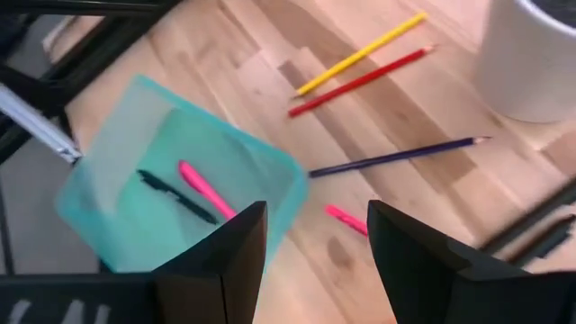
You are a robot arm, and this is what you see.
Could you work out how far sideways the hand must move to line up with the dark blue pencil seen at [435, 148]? Right: 12.6 cm.
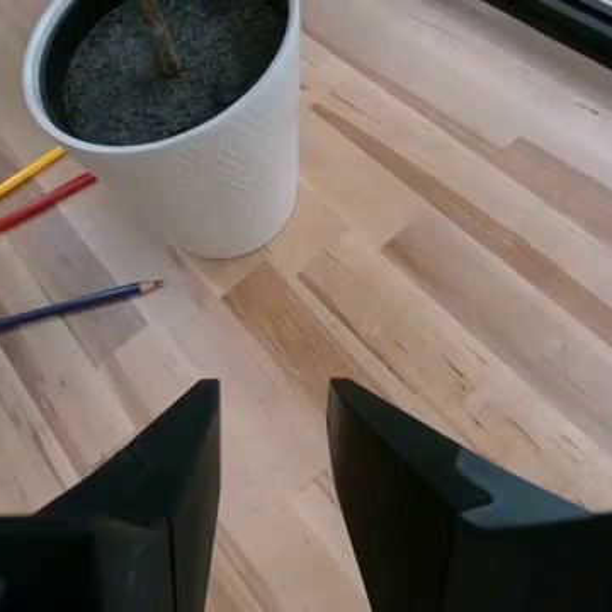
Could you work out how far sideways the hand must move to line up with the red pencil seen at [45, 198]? Left: 14.6 cm.
